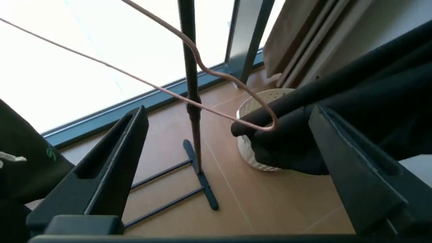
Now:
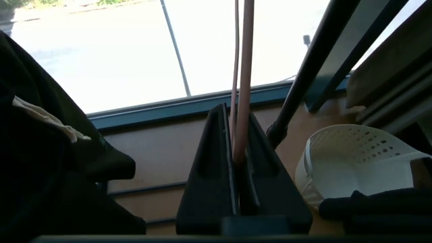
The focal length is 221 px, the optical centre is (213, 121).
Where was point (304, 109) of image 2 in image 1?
[234, 86]
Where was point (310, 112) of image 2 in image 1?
[238, 88]
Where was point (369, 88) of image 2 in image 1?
[278, 57]
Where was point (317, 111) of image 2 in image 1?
[245, 86]
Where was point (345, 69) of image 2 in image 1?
[255, 44]
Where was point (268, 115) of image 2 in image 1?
[203, 99]
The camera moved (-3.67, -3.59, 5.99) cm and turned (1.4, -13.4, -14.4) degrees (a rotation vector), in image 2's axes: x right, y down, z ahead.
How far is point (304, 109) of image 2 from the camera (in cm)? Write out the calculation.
In image 1: (234, 86)
Lens distortion: small
With the camera's turn undone = (234, 86) rotated by (-1.4, 13.4, 14.4) degrees = (296, 103)
Parallax in x = 296 - 304 = -8 px, too small to triangulate
Depth by eye ≈ 132.9 cm
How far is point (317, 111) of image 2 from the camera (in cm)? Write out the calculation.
In image 1: (245, 86)
Lens distortion: small
With the camera's turn undone = (245, 86) rotated by (-1.4, 13.4, 14.4) degrees = (308, 106)
Parallax in x = 308 - 317 = -9 px, too small to triangulate
Depth by eye ≈ 131.4 cm
